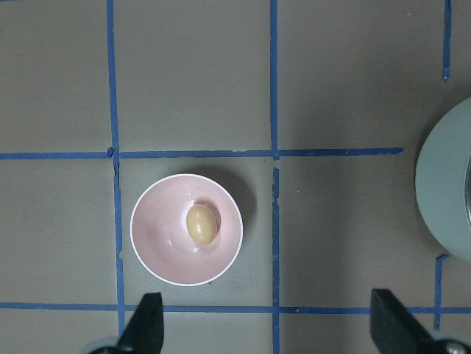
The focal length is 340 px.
Query: Is the statement that the pink bowl near (165,250) outsizes the small tan-brown oval egg near (202,225) in real life untrue?
Result: No.
Query: If each were laid down on its own shelf, which would need the shorter shelf, the small tan-brown oval egg near (202,225) or the pink bowl near (165,250)?
Result: The small tan-brown oval egg.
